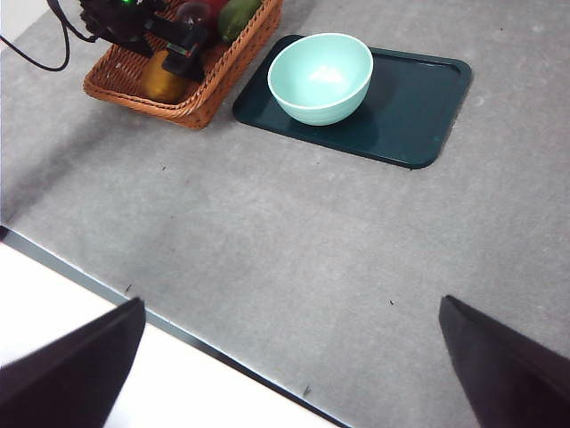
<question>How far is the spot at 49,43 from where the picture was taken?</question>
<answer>71.2 cm.</answer>
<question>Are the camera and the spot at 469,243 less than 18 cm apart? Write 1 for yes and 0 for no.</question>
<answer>0</answer>
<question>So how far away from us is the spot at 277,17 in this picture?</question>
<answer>57.9 cm.</answer>
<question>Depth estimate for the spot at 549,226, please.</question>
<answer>37.1 cm.</answer>
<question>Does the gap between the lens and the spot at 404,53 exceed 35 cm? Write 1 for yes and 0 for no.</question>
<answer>1</answer>
